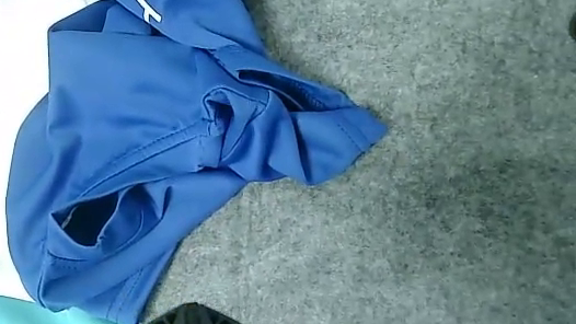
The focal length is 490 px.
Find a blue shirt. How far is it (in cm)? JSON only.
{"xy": [168, 111], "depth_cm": 26.6}
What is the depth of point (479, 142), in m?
0.249
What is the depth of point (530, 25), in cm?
24.8
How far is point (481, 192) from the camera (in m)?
0.247
